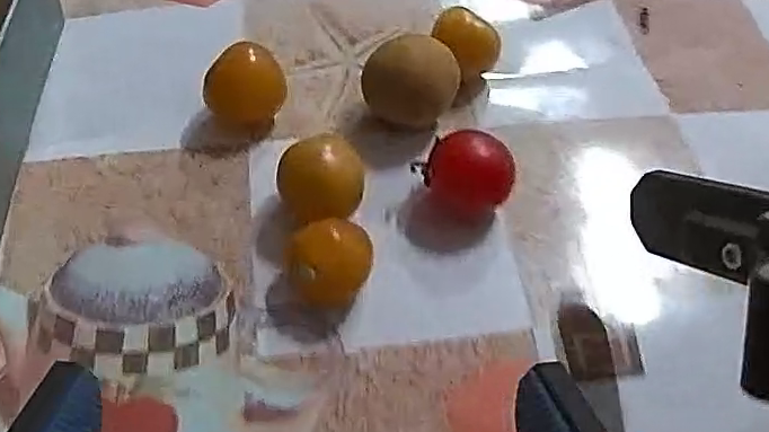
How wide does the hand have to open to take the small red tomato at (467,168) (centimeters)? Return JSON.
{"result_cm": 2.2}
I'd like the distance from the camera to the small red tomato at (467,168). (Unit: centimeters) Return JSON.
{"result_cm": 16.6}
